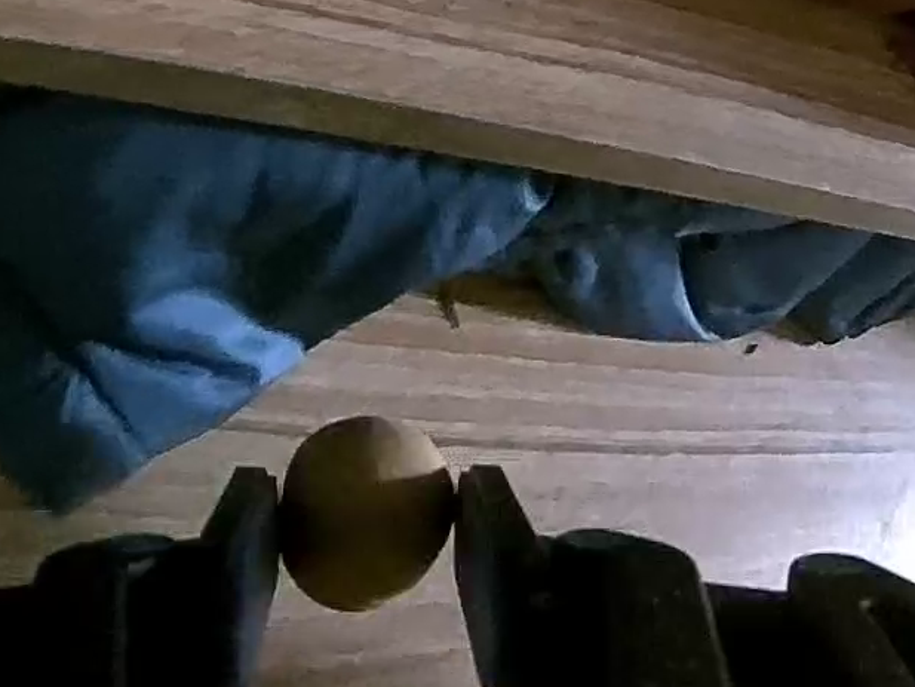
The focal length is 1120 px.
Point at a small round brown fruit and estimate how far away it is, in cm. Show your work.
Location: (367, 502)
Opposite edges: (367, 417), (367, 609)
Size in pixels = 609 - 417 = 192 px
Physical size ~ 2.5 cm
Depth = focal length * physical size / size in pixels = 1120 * 2.5 / 192 = 14.6 cm
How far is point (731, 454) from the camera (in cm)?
22.8
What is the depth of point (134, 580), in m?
0.10
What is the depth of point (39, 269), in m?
0.15
